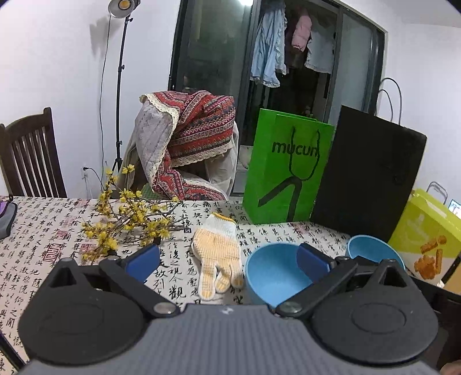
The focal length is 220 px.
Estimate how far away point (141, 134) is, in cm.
86.5
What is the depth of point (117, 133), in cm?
143.2
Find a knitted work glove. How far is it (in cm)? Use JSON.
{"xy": [218, 253], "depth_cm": 40.0}
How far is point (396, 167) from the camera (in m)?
0.42
